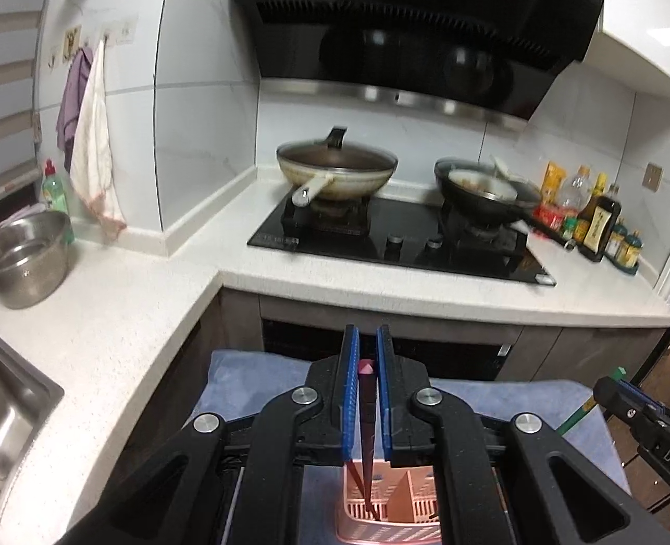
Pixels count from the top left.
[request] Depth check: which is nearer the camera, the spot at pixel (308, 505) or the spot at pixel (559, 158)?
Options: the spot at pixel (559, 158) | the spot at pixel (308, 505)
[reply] the spot at pixel (308, 505)
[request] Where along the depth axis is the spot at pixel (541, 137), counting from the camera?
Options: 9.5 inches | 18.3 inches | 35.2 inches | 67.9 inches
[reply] 35.2 inches
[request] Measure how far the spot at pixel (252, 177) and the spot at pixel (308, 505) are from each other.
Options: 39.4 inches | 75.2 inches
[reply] 39.4 inches
